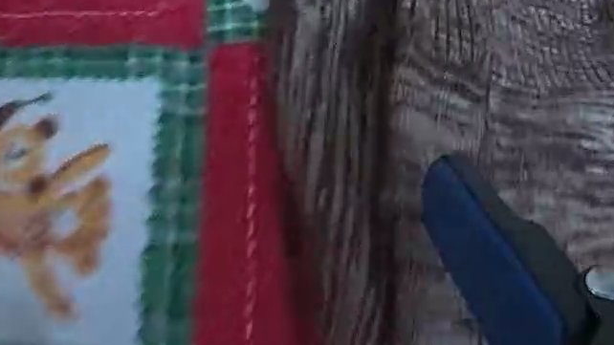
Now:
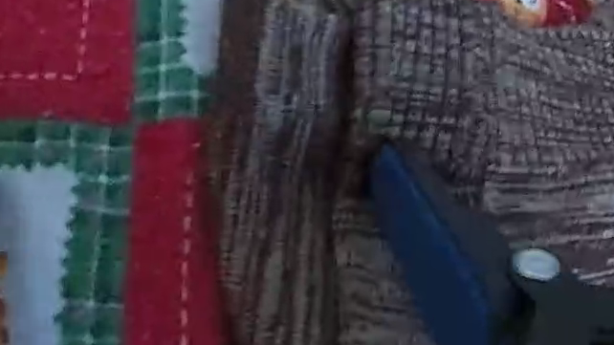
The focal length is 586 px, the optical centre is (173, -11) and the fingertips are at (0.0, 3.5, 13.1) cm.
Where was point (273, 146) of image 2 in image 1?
[313, 47]
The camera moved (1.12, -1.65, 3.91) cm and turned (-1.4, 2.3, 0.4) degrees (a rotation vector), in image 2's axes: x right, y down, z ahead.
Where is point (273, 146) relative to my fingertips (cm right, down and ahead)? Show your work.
Match in image 1: (313, 47)
Lens distortion: small
Corrected for the turn = (313, 47) rotated by (1.4, -2.3, -0.4) degrees = (288, 31)
Parallax in y = 31 - 146 = -115 px
Pixels from centre = 31 - (-11) = 42 px
Depth = (focal length · move down - pixels from centre · move ahead) / parallax = (586 · (-1.65) - 42 · 3.91) / (-115) = (-966.9 - 164.22) / (-115) = -1131.12 / (-115) = 9.8 cm
Right of the camera = (x - centre x) · depth / focal length = (273 - 173) · 9.8 / 586 = 1.7 cm
Down from the camera = (y - centre y) · depth / focal length = (146 - (-11)) · 9.8 / 586 = 2.6 cm
Offset = (right, down, depth) - fingertips = (1.7, 2.6, 9.8) - (0.0, 3.5, 13.1) = (1.7, -0.9, -3.3) cm
Between the fingers? maybe
